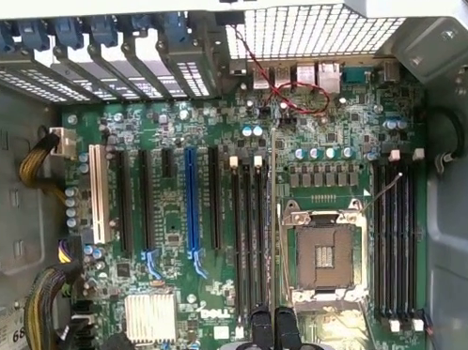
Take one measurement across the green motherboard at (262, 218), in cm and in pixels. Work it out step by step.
True size ≈ 31.7 cm
Edges: (68, 223), (425, 215)
Size in the image = √((425 - 68)² + (223 - 215)²) = 357 px
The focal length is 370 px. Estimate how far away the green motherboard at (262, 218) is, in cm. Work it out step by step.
Distance = focal length × true size / size in the image = 370 × 31.7 / 357 = 32.9 cm
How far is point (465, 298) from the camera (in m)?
0.272
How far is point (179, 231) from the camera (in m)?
0.334
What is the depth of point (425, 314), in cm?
32.3
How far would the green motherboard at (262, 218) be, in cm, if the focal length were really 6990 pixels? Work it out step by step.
Distance = focal length × true size / size in the image = 6990 × 31.7 / 357 = 620.7 cm
